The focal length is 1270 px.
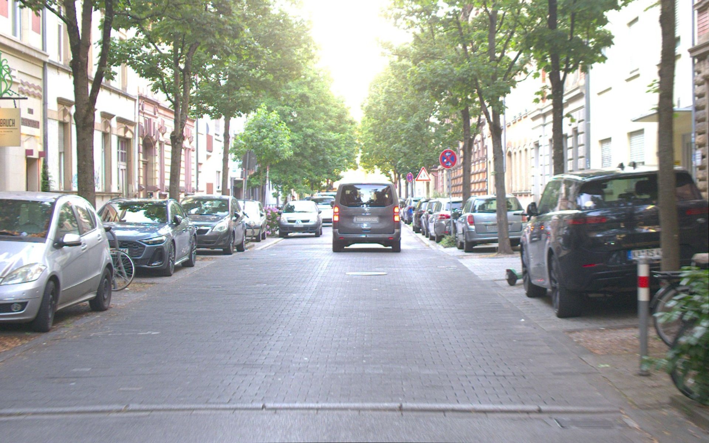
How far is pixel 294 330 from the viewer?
14.7m

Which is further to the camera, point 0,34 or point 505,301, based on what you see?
point 0,34

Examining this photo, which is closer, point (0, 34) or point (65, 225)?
point (65, 225)

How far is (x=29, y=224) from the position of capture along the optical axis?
1523cm

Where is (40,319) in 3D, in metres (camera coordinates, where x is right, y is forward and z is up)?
(-3.50, 14.22, -1.15)

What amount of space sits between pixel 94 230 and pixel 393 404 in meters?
7.54

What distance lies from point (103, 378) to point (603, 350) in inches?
198

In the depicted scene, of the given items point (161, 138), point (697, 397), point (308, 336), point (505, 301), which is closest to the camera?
point (697, 397)

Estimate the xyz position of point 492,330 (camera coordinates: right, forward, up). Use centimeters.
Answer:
(166, 1490, -133)

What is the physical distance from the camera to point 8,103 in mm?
28276

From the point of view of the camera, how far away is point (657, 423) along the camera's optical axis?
9.02 meters

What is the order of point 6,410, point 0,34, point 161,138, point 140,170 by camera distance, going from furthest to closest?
point 161,138, point 140,170, point 0,34, point 6,410

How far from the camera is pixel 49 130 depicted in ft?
104

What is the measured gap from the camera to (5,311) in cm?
1407

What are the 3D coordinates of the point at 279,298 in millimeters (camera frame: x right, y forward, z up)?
(-1097, 19028, -1221)

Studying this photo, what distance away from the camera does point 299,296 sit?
1927cm

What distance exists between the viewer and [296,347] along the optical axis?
1310 centimetres

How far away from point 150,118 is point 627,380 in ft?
117

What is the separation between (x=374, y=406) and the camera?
967cm

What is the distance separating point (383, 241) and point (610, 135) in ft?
25.6

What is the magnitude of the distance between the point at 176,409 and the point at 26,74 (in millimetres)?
21538

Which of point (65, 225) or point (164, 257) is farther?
point (164, 257)

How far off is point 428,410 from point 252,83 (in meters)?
28.6
